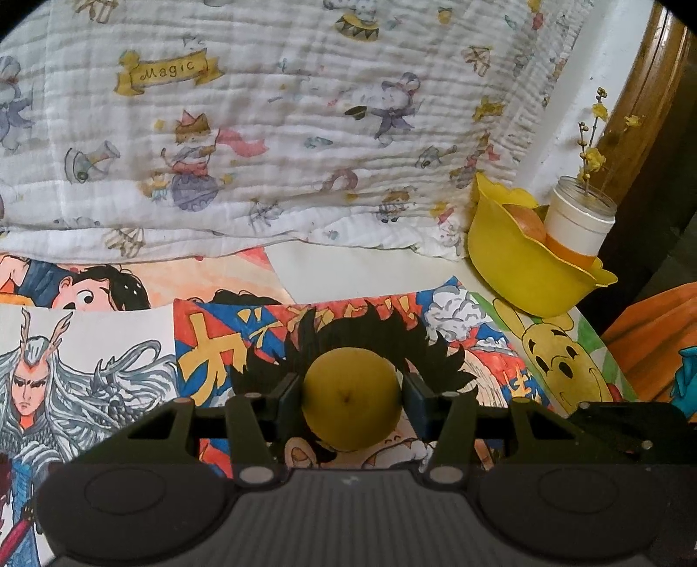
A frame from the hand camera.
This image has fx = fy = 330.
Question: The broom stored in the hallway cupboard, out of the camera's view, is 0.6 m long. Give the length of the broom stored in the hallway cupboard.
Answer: 0.6 m

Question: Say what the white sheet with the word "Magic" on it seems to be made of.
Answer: thin woven fabric

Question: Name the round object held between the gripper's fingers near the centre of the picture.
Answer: a round yellowish-brown fruit

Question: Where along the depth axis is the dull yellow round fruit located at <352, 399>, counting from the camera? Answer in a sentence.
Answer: The camera sees the dull yellow round fruit located at <352, 399> at a depth of 13.4 centimetres.

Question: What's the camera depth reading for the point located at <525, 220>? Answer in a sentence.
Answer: Measured from the camera, the point located at <525, 220> is 30.3 centimetres away.

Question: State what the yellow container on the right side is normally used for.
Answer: It is normally used for holding food such as fruit.

